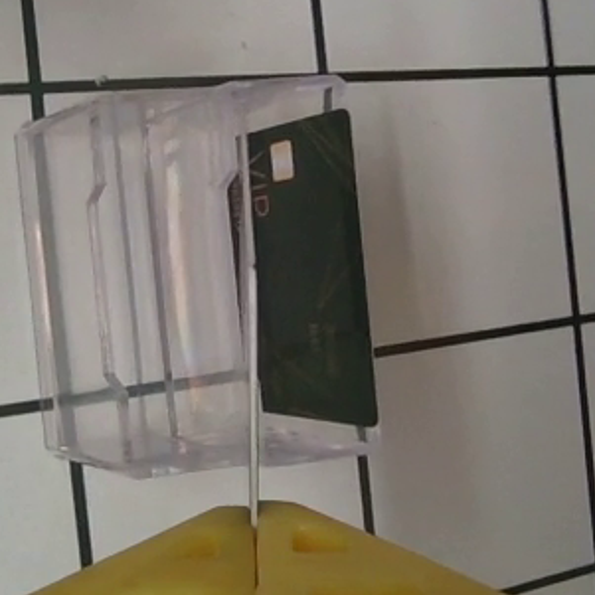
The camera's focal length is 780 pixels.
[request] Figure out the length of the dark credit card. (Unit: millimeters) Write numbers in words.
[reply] Eighty-five millimetres.
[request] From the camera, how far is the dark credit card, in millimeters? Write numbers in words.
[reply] Two hundred twenty millimetres.
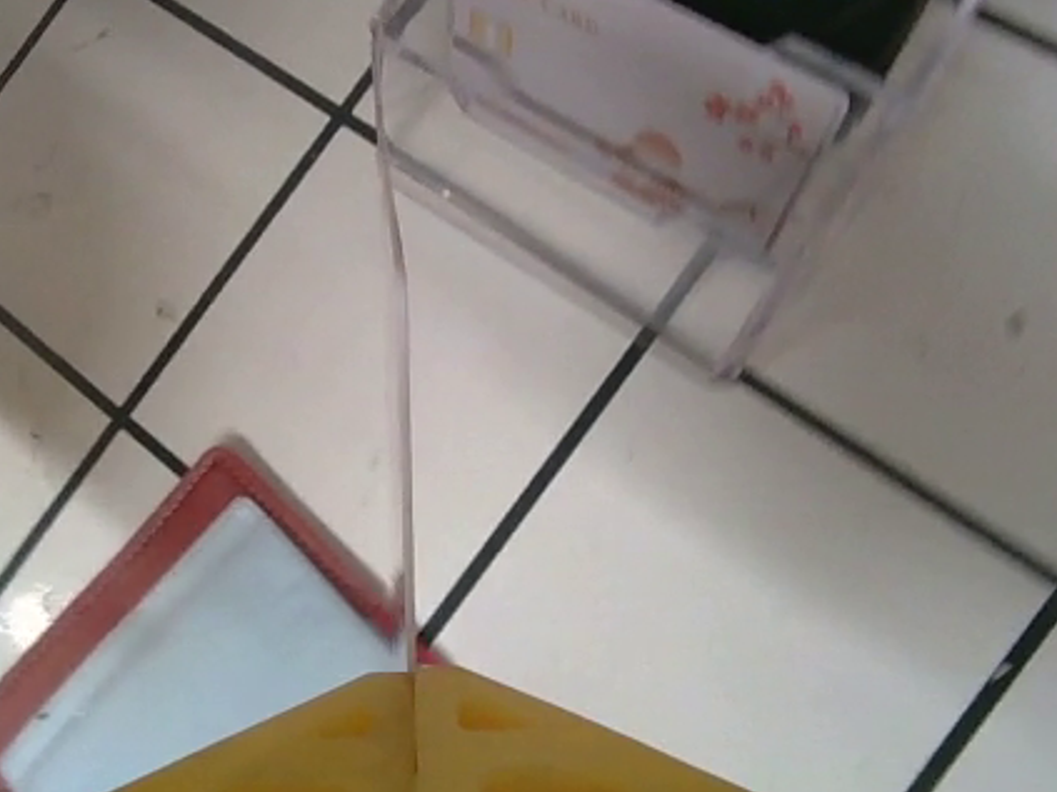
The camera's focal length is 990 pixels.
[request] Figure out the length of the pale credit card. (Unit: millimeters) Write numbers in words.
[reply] Eighty-seven millimetres.
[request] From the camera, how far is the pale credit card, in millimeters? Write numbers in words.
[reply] Two hundred three millimetres.
